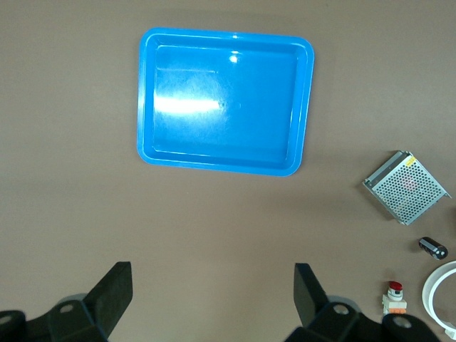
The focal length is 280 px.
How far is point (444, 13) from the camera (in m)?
0.509
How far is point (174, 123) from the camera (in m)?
0.575
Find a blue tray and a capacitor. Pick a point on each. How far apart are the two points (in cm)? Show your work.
Blue tray: pixel (224, 95), depth: about 55.9 cm
Capacitor: pixel (429, 245), depth: about 55.9 cm
Gap across the image: about 51.9 cm
Depth gap = 55.9 - 55.9 = 0.0 cm
Distance = sqrt(gap across the image^2 + depth gap^2) = sqrt(51.9^2 + 0.0^2) = 51.9 cm
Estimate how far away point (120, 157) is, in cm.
59.4
